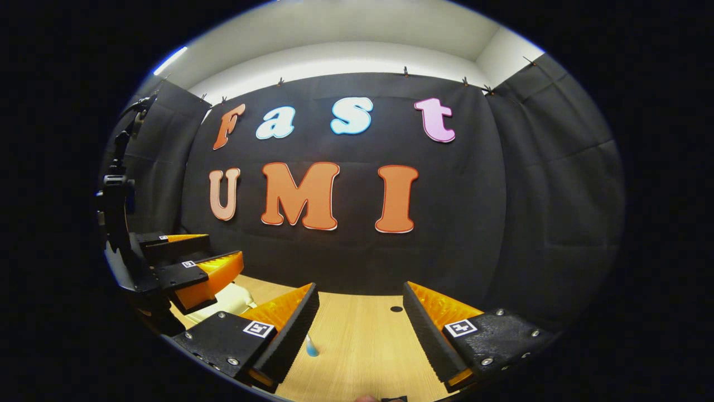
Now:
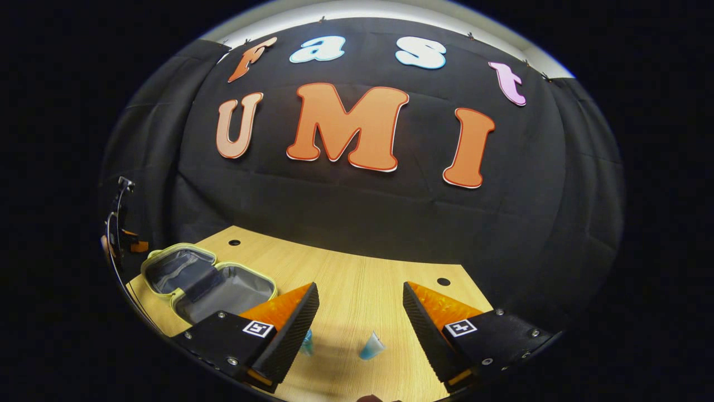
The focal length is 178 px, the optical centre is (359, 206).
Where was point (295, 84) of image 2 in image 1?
[261, 161]
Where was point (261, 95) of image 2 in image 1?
[238, 170]
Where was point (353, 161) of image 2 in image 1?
[306, 224]
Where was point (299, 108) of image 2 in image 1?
[265, 184]
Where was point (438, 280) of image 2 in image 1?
[391, 308]
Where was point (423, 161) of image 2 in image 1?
[357, 218]
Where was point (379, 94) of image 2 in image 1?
[318, 169]
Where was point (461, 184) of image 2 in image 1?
[393, 231]
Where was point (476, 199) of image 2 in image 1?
[411, 240]
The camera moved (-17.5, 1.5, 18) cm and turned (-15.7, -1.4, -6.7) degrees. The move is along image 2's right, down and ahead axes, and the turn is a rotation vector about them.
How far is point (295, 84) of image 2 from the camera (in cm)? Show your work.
Match in image 1: (261, 161)
Lens distortion: too large to triangulate
Depth ≈ 44.5 cm
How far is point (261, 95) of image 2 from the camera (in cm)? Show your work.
Match in image 1: (238, 170)
Lens distortion: too large to triangulate
Depth ≈ 45.4 cm
